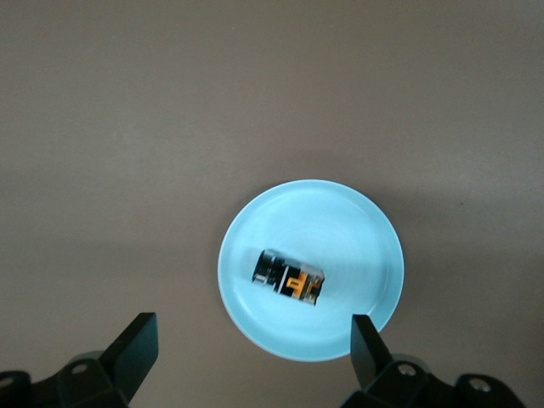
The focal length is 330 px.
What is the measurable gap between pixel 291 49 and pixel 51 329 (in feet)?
1.318

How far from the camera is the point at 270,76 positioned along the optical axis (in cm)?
33.6

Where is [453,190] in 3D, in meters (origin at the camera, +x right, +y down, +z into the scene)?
(0.185, -0.017, 0.338)

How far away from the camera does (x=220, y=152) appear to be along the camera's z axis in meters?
0.344

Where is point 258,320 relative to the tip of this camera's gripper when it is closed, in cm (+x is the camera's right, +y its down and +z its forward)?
(-0.7, 5.8, 18.5)

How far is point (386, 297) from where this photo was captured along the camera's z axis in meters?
0.336

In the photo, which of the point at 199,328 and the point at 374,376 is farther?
the point at 199,328

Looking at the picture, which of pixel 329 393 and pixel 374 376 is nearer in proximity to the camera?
pixel 374 376

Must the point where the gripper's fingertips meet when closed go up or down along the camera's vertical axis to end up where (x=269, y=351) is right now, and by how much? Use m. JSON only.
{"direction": "down", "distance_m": 0.086}

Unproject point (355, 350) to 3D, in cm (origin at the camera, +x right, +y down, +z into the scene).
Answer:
(3.5, 6.1, 14.0)

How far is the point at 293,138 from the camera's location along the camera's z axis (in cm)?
34.0

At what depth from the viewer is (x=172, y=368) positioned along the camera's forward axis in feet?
1.195

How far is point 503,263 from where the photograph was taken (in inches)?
13.47

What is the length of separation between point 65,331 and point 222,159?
0.262 metres

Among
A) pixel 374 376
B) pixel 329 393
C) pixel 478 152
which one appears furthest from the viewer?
pixel 329 393

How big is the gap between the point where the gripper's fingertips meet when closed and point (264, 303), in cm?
19.0

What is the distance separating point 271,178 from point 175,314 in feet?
0.599

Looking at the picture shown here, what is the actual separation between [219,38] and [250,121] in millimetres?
89

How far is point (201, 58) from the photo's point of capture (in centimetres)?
33.7

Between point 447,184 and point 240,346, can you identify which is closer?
point 447,184

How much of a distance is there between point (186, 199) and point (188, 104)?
0.098m

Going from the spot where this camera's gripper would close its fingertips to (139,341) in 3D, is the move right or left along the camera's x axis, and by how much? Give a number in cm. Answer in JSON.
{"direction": "left", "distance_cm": 4.4}

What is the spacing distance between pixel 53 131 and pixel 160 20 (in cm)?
16.2

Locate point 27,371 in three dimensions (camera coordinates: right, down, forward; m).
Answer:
(-0.280, 0.185, 0.371)

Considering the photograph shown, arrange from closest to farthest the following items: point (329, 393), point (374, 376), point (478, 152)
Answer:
point (374, 376)
point (478, 152)
point (329, 393)

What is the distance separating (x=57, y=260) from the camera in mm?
360

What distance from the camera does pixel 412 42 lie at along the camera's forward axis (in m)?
0.329
